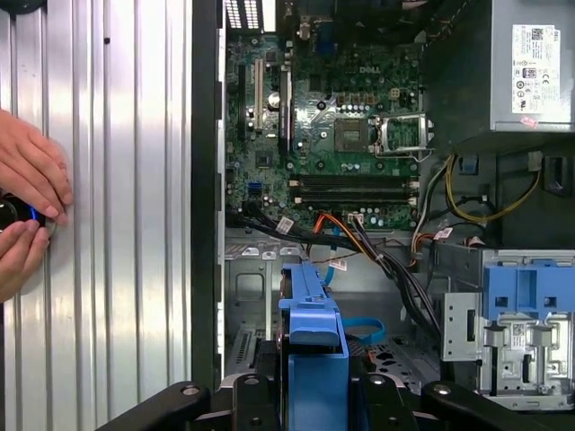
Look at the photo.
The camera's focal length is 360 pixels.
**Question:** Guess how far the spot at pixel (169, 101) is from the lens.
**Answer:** 46.6 cm

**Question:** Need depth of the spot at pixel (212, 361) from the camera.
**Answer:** 29.5 cm

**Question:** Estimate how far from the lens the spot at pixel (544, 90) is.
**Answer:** 31.2 cm

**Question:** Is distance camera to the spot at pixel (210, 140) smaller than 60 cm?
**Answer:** Yes

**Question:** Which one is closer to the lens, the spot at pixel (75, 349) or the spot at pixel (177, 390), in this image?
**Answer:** The spot at pixel (177, 390)

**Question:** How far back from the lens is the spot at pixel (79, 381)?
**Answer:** 46.8 cm

